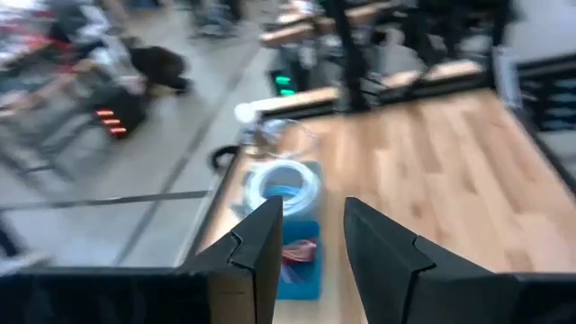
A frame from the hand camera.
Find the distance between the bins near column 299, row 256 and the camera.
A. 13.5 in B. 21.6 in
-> B
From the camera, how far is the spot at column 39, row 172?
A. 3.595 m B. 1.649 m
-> A
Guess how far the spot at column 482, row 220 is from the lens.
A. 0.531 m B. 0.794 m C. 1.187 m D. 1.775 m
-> A
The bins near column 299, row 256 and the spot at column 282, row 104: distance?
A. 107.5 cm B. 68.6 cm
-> B
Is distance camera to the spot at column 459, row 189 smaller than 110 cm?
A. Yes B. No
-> A
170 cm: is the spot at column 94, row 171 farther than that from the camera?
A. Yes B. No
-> A
